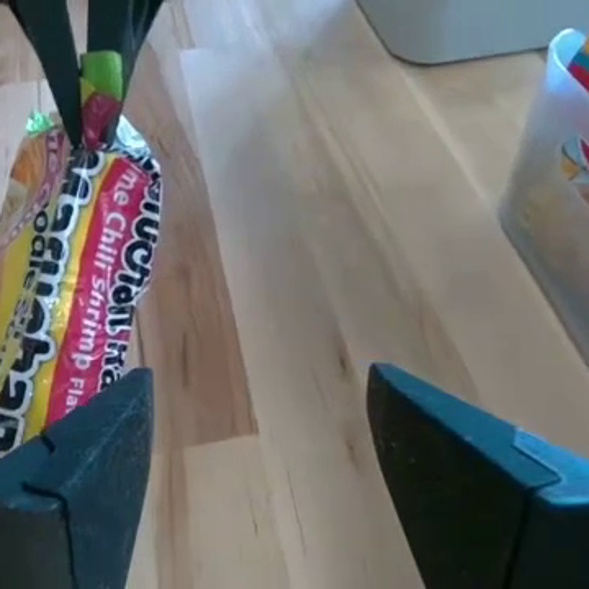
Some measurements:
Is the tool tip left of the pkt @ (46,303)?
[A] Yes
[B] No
B
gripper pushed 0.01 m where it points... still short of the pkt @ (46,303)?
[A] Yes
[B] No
A
